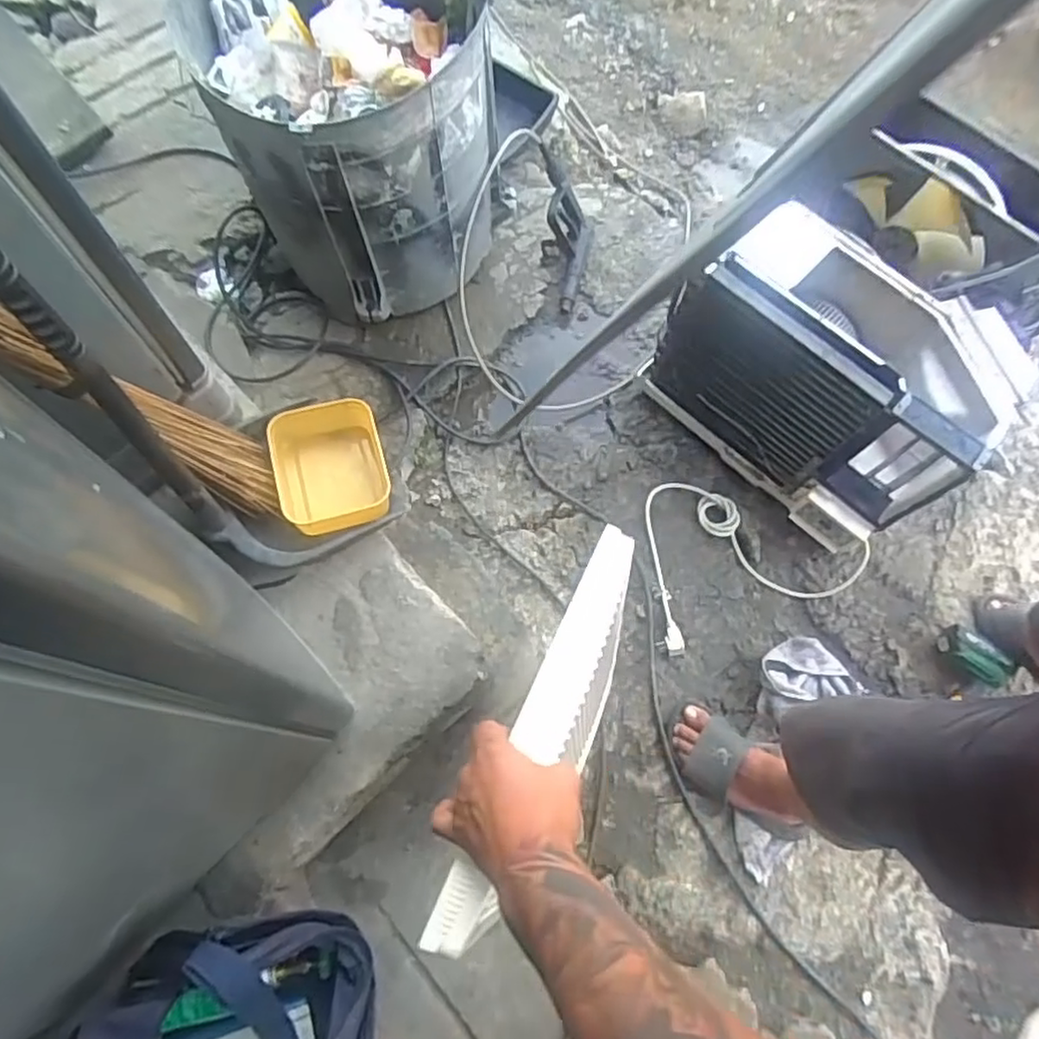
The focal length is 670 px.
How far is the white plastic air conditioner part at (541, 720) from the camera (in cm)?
56.9
